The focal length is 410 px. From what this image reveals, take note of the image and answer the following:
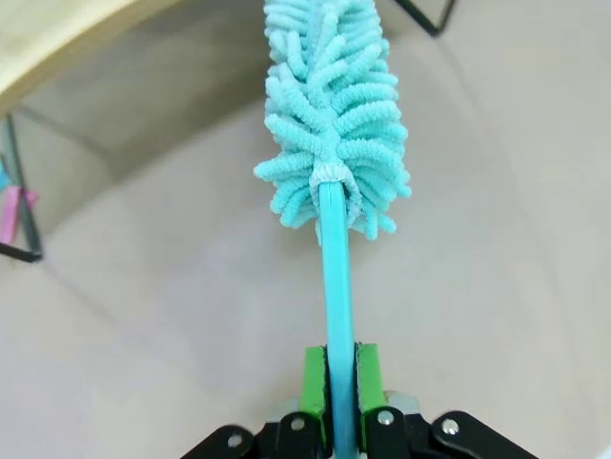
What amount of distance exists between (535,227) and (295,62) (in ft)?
0.780

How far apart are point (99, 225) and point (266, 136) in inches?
5.93

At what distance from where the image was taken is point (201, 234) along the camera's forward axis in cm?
29.2

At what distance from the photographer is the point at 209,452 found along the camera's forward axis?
0.298 ft

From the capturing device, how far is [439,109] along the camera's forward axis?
31.4cm

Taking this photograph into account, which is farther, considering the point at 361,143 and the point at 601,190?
the point at 601,190

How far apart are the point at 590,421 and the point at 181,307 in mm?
336

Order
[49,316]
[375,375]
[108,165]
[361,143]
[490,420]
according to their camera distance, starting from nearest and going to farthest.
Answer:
1. [375,375]
2. [361,143]
3. [490,420]
4. [49,316]
5. [108,165]

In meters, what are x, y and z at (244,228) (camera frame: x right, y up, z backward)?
(-0.044, 0.001, -0.292)

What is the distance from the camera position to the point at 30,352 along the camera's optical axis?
0.889 feet

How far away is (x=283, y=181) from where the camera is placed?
0.517 ft

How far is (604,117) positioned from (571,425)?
28.6cm

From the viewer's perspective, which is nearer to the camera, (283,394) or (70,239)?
(283,394)

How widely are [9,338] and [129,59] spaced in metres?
0.274

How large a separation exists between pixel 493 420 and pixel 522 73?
0.987ft

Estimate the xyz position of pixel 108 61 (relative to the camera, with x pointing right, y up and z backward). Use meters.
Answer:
(-0.191, 0.165, -0.342)

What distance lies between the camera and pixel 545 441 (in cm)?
24.5

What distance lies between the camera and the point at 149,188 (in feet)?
0.995

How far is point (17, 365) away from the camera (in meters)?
0.268

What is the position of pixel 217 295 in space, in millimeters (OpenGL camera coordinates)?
(-62, -46, -280)

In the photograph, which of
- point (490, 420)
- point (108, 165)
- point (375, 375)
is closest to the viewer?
point (375, 375)

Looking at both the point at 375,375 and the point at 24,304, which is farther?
the point at 24,304

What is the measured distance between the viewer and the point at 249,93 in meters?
0.323
